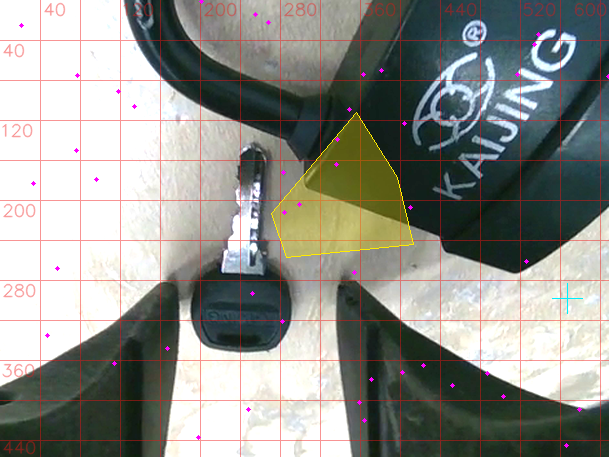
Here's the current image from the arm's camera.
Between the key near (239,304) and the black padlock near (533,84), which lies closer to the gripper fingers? key
